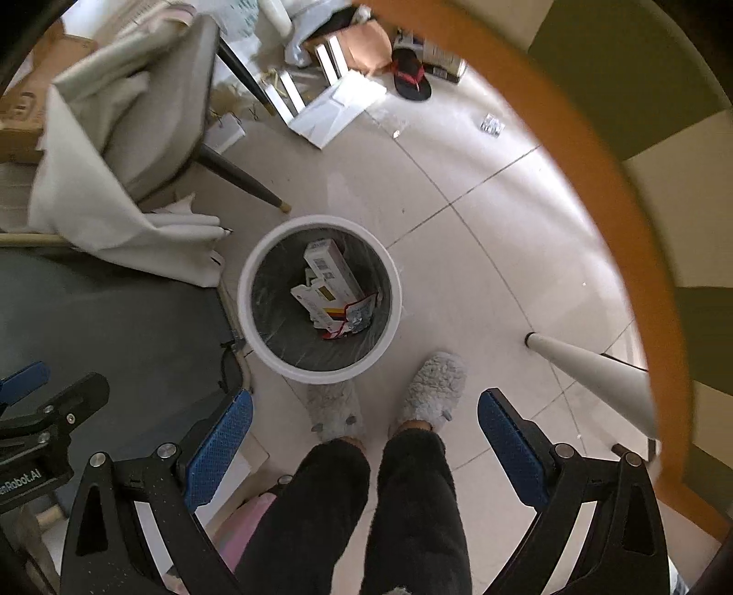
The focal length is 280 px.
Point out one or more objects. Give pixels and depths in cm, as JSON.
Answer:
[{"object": "boxes", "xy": [326, 277], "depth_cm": 49.0}, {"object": "sandal", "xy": [413, 78], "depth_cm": 56.7}, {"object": "small crumpled foil scrap", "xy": [492, 123], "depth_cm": 58.3}]

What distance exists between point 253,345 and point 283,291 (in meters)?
0.14

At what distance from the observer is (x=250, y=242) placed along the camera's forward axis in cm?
68.0

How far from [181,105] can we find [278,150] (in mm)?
454

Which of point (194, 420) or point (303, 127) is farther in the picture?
point (303, 127)

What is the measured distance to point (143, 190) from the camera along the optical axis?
10.85 inches

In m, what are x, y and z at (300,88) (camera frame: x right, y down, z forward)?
(-0.189, -0.650, 0.631)

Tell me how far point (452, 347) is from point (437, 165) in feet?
1.46

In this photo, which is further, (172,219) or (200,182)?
(200,182)

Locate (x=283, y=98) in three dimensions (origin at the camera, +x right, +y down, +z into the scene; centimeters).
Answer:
(-20.1, -52.6, 54.0)

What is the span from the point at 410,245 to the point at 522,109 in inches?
22.03

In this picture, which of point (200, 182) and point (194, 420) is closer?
point (194, 420)

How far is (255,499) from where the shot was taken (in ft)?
1.95

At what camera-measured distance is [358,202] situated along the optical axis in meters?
0.65

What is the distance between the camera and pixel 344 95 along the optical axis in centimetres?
59.7

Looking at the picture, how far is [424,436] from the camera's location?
51.0cm

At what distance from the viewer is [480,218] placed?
615 mm

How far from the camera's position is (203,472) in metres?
0.06
